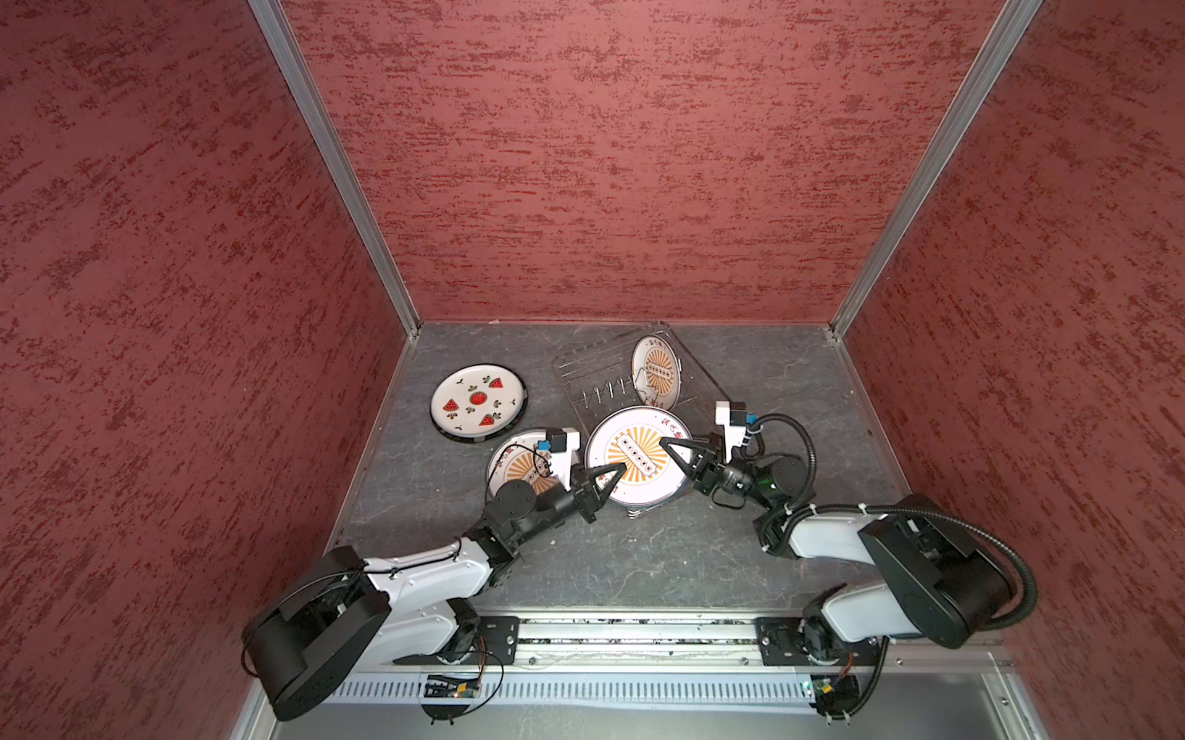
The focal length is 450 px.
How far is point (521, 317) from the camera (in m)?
1.28
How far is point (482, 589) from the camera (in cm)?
62.0
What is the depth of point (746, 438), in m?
0.71
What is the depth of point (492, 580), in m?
0.63
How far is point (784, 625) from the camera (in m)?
0.76
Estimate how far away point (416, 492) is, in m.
0.93
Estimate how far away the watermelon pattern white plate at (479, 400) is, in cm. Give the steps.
Edges: (431, 414), (527, 386)
Actual size ≈ 22.2 cm
Size in the image = √((527 - 431)² + (414 - 386)²) = 100 px
Depth = focal length × actual size / size in the image = 450 × 22.2 / 100 = 99.9 cm
